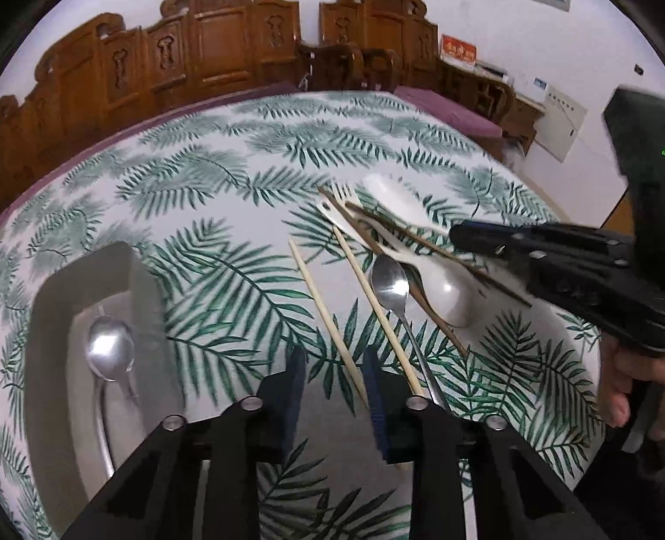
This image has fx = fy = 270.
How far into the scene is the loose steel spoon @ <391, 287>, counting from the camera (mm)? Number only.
198
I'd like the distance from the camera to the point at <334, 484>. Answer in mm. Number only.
116
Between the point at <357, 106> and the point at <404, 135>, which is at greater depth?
point at <357, 106>
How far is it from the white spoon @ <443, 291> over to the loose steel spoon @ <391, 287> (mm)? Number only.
41
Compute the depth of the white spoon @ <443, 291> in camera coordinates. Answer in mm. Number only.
190
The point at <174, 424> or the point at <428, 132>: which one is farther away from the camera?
point at <428, 132>
